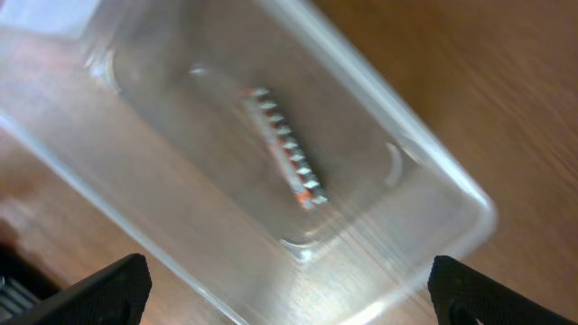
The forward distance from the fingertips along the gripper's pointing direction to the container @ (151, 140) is 206 millimetres.
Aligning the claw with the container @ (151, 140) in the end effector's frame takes 139 millimetres to the left and 32 millimetres down.
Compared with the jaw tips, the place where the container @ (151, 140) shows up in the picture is higher.
